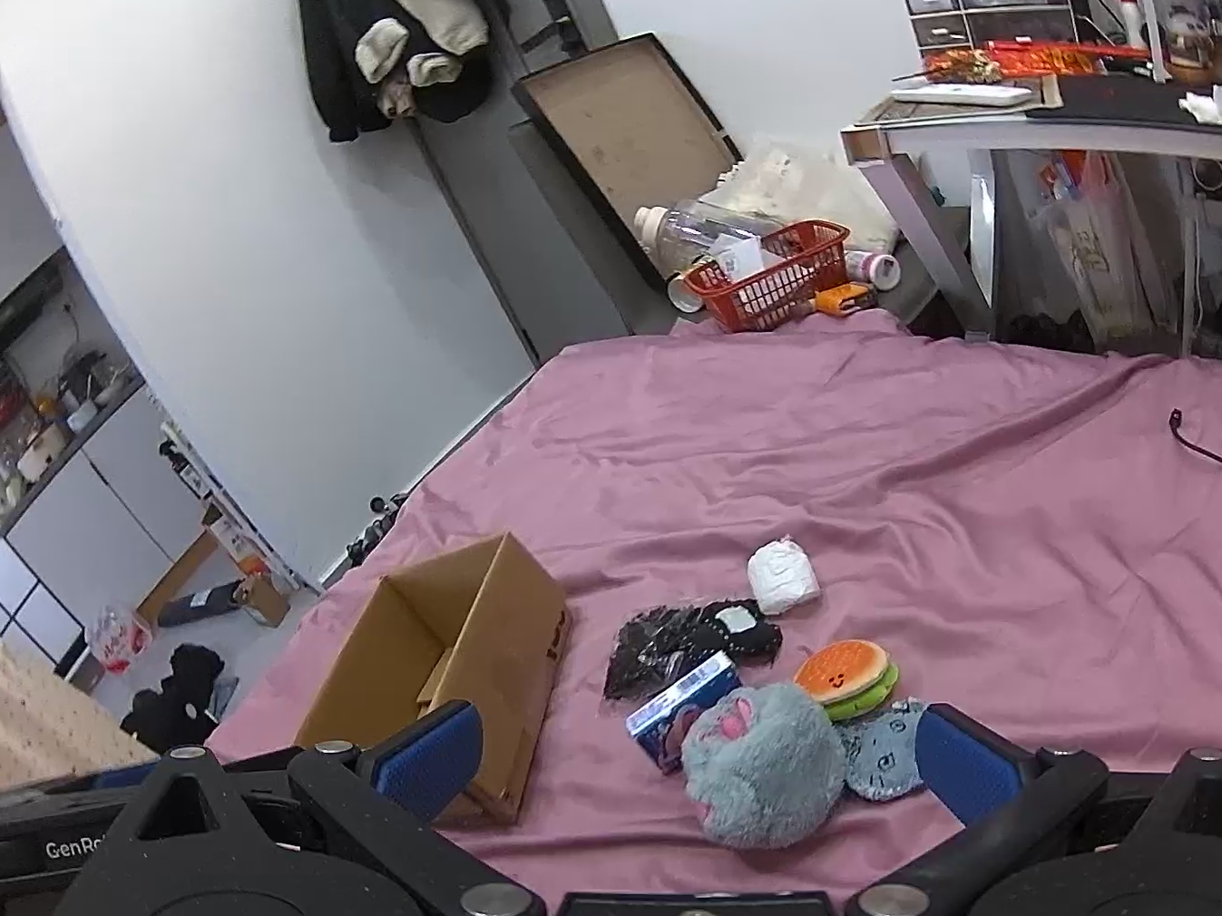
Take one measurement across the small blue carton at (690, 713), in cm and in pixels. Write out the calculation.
Actual size: about 6.7 cm
Endpoints: (644, 750), (737, 676)
Size in pixels = sqrt((737 - 644)^2 + (750 - 676)^2) = 119 px
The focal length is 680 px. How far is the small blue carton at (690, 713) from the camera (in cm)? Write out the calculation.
Distance = focal length * actual size / size in pixels = 680 * 6.7 / 119 = 38.3 cm
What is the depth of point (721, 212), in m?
0.891
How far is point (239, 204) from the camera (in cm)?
115.6
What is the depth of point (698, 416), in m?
0.672
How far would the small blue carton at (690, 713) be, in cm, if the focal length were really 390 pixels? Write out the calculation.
Distance = focal length * actual size / size in pixels = 390 * 6.7 / 119 = 22.0 cm
